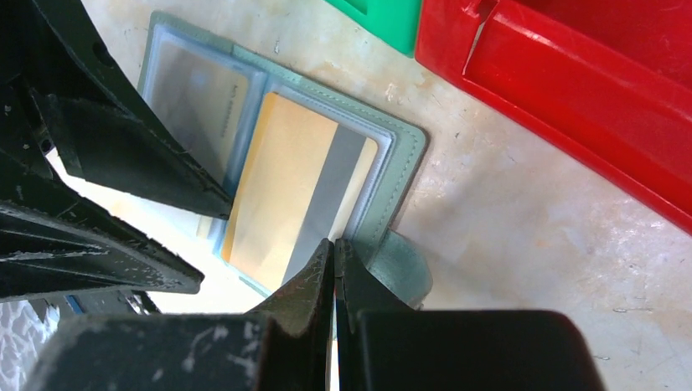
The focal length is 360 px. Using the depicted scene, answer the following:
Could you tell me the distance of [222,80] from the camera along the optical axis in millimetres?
173

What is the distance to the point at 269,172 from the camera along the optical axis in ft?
0.540

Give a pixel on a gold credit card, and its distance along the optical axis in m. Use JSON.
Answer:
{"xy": [285, 185], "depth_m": 0.161}

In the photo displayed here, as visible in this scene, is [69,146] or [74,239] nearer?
[74,239]

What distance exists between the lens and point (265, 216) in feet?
0.555

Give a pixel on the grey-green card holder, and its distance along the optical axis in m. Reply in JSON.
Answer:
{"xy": [402, 172], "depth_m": 0.138}

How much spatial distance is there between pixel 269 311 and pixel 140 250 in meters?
0.073

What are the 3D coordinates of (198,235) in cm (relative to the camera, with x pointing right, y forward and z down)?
(-8.1, 19.9, 2.2)

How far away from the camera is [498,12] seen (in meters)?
0.076

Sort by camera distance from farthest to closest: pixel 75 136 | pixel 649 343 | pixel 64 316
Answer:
pixel 64 316 → pixel 75 136 → pixel 649 343

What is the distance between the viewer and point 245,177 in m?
0.172

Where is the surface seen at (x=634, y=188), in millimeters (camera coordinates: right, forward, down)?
(65, 81, -2)

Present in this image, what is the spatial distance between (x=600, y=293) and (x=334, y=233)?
9.6 cm

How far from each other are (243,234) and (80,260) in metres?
0.066

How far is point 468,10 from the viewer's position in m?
0.076

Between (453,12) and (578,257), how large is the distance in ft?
0.288

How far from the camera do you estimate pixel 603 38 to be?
0.338 ft

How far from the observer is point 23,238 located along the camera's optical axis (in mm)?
119

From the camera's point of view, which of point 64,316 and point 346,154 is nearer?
point 346,154
